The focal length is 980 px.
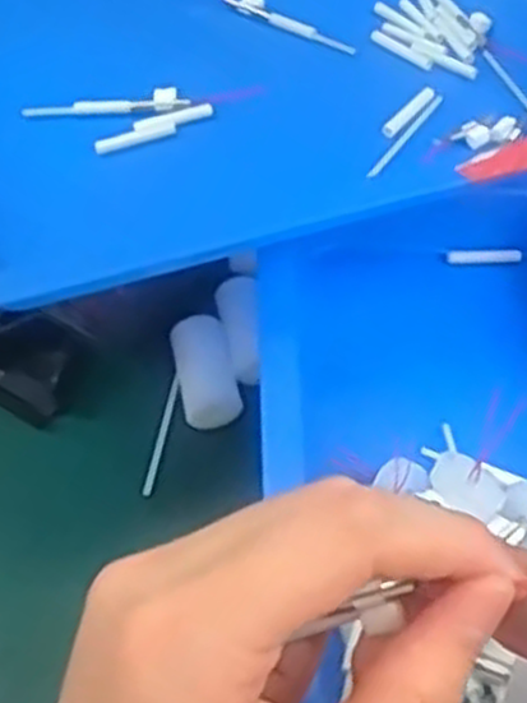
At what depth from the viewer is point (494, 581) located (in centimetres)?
18.6

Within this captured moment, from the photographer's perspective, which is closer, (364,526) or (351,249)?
(364,526)

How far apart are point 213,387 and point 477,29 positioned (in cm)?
18.7

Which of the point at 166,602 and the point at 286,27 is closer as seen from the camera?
the point at 166,602

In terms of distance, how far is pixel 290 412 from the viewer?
0.310 meters

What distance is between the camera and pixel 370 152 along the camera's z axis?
36.9 cm

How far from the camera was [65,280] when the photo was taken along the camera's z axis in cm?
32.1

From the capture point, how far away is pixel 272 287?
0.336 meters

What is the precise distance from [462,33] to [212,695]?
31.4 cm

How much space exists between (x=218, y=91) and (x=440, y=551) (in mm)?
252

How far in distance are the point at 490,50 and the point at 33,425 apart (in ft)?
0.773

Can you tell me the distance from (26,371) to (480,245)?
0.602 ft

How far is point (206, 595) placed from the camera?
17.6cm

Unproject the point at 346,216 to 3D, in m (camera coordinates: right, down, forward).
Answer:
(0.031, -0.051, 0.363)

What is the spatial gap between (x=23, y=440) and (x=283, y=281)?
11.7 centimetres

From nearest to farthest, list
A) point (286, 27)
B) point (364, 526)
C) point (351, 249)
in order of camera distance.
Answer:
point (364, 526) → point (351, 249) → point (286, 27)

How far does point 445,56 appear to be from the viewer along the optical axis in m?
0.391

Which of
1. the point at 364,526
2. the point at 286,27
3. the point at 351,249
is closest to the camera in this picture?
the point at 364,526

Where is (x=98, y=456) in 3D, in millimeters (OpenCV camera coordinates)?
(-60, 38, 371)

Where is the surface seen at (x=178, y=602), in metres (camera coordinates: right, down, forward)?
(-0.015, 0.044, 0.176)

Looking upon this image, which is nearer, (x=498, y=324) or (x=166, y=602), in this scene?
(x=166, y=602)

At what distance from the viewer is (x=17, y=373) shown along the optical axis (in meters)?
0.389

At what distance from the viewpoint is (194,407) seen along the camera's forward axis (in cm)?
36.8
